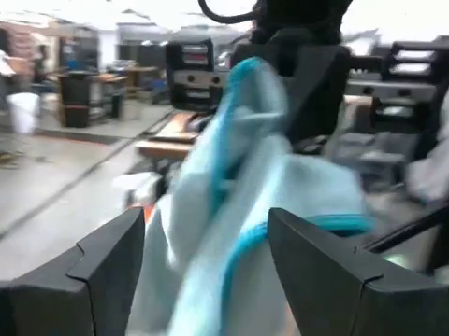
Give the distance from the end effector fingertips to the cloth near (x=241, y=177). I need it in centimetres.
About 5.0 cm
